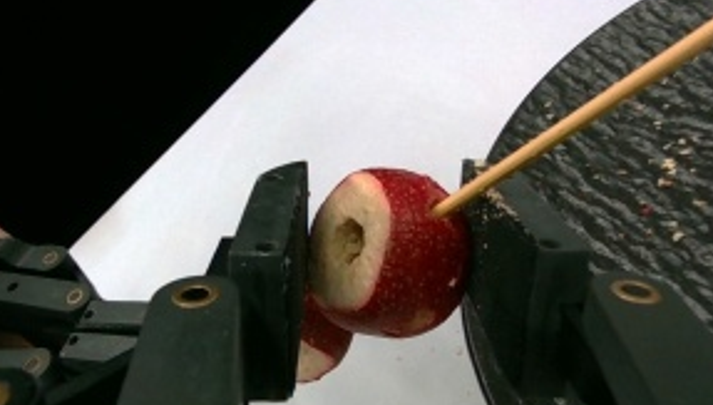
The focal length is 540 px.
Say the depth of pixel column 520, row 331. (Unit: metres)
about 0.078 m
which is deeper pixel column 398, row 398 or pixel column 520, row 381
pixel column 398, row 398
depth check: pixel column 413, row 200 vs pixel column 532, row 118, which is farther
pixel column 532, row 118
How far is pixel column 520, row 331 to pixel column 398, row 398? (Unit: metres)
about 0.124 m
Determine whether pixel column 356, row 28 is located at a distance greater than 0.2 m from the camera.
yes
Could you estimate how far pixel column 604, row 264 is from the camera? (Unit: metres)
about 0.161 m
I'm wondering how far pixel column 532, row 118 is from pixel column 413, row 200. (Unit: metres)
about 0.127 m
